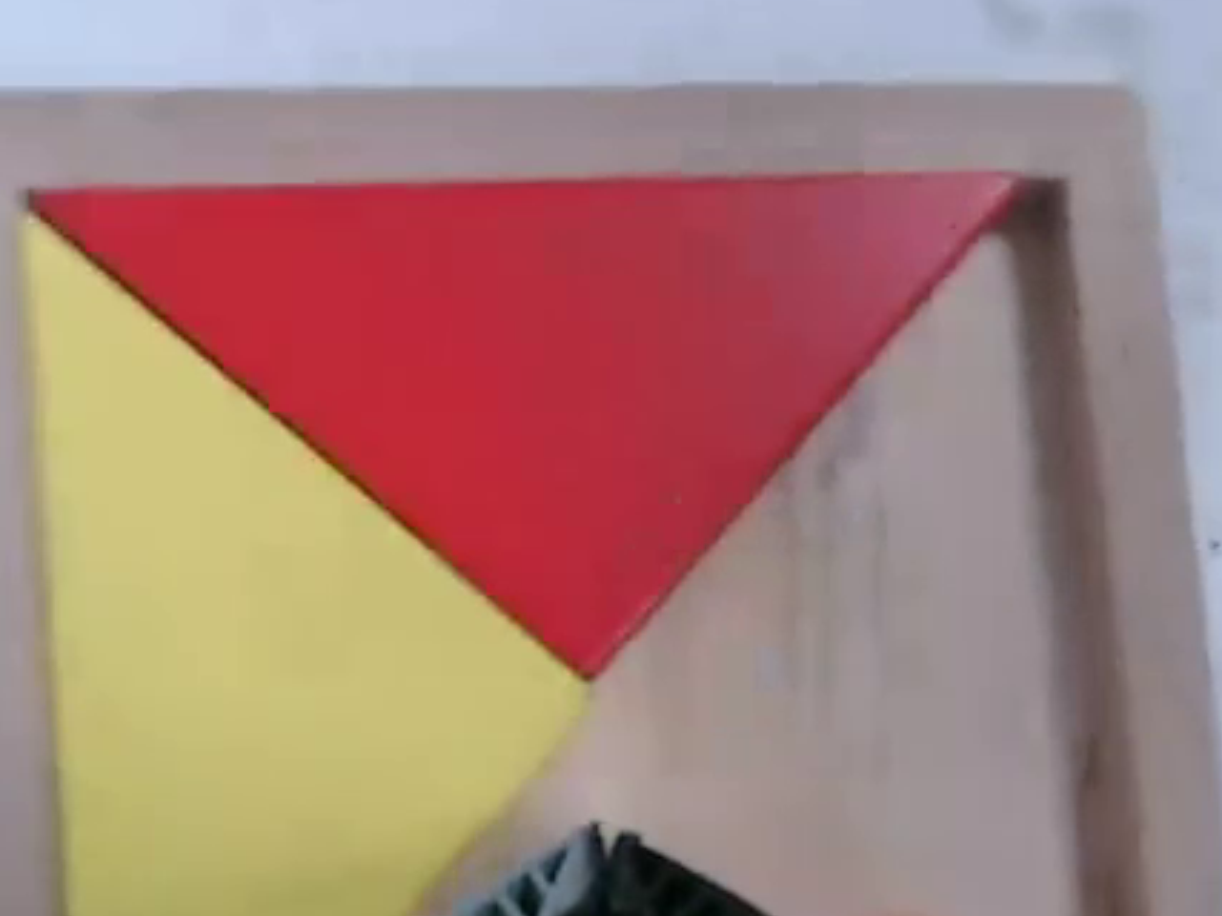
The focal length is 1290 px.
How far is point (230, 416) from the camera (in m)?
0.12
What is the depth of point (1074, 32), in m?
0.14
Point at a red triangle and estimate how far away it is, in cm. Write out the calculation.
Position in the image: (542, 353)
Edge pixels: (527, 182), (535, 634)
Span in pixels = √((535 - 527)² + (634 - 182)²) = 452 px
Actual span ≈ 4.5 cm
Distance = focal length × actual span / span in pixels = 1290 × 4.5 / 452 = 12.8 cm
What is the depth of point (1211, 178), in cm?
14.6
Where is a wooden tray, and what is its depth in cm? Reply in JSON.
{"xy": [1140, 528], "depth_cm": 13.5}
